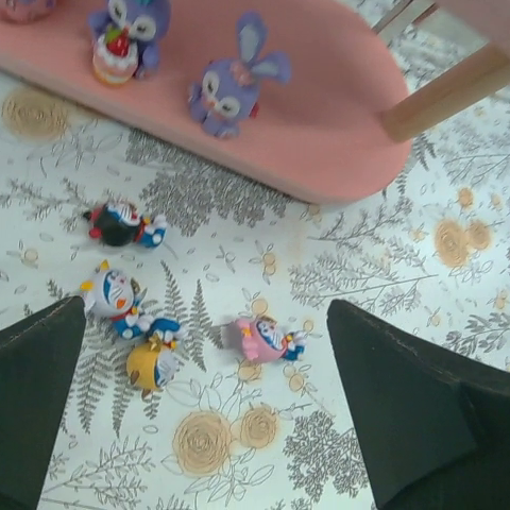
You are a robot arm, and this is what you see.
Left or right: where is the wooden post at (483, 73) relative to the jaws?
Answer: Right, I think.
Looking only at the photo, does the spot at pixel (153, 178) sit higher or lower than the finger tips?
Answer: In the photo, the spot at pixel (153, 178) appears higher than the finger tips.
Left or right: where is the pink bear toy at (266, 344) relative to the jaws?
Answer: Right, I think.
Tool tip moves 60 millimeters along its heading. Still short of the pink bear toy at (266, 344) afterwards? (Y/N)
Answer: N
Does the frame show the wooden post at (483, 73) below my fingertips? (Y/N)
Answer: N.
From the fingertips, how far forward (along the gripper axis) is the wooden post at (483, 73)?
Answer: Estimated 17.7 centimeters.
